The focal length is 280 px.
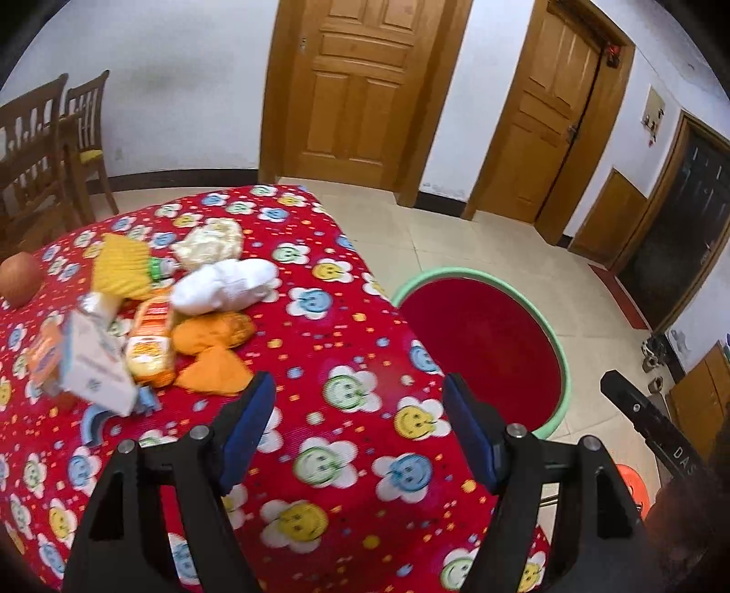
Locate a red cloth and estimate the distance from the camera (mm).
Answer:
(347, 329), 226 mm

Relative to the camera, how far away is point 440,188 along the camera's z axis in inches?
63.82

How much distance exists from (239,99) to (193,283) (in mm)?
1572

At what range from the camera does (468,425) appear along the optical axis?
0.082 meters

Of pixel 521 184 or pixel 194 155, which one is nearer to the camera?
pixel 194 155

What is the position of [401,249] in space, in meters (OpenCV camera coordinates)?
(0.196, -0.255, 1.350)

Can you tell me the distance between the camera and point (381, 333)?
229 mm

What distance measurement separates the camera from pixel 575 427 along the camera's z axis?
31.07 inches

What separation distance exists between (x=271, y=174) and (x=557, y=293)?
191.8 centimetres

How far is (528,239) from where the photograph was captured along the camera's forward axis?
72.44 inches

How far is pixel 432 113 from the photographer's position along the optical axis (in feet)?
4.126

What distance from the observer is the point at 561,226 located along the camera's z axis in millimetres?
1790

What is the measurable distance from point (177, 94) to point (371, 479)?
1900mm

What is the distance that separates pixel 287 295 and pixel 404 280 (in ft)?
3.243

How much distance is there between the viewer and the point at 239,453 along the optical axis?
7.1cm

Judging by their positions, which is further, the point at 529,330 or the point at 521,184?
the point at 521,184

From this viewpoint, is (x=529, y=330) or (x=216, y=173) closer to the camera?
(x=529, y=330)

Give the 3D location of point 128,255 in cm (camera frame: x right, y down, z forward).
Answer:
(-21.3, -4.2, 18.8)
